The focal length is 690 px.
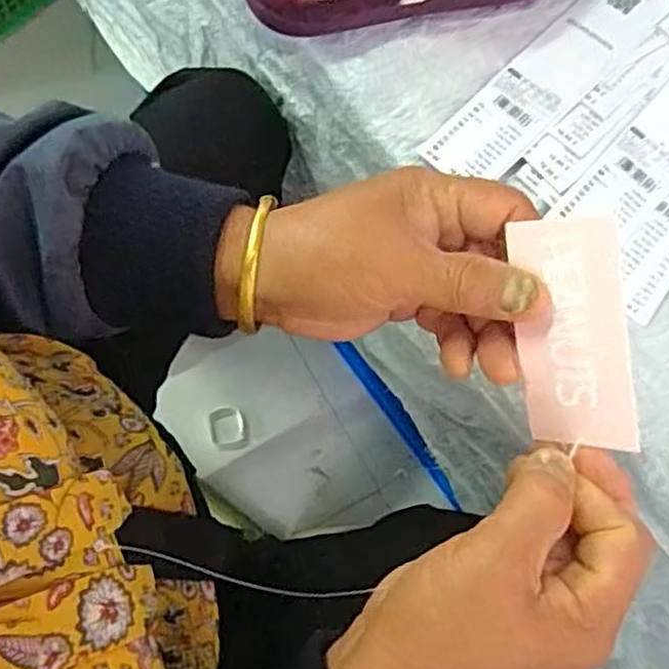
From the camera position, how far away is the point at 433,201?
0.948 ft

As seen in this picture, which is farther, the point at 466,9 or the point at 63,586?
the point at 466,9

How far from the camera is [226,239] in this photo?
0.292 m

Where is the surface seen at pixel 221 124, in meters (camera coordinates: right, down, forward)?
(-0.089, -0.162, 0.527)

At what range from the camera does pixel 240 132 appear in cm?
54.2

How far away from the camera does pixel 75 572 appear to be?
0.251 metres

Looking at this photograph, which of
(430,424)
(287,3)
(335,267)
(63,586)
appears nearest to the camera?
(63,586)

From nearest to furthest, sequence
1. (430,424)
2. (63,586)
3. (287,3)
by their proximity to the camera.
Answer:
(63,586)
(287,3)
(430,424)

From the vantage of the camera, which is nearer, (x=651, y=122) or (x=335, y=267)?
(x=335, y=267)

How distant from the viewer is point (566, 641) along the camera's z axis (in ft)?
0.824

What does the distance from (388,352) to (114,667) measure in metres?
0.405

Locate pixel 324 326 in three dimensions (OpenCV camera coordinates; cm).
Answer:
(-0.5, -0.4, 30.9)

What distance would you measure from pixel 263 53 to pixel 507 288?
0.325 metres

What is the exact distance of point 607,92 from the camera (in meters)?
0.430

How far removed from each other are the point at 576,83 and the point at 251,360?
576 millimetres

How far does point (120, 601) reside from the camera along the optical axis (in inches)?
10.44

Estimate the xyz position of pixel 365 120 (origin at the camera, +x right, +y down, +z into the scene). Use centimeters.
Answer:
(1.8, -13.2, 42.8)

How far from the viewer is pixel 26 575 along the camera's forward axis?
0.774 ft

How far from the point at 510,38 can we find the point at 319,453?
580 millimetres

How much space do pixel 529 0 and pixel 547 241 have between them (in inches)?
9.79

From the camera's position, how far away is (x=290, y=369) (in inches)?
35.66

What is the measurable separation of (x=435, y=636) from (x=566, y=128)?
0.999ft

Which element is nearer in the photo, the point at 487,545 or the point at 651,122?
the point at 487,545
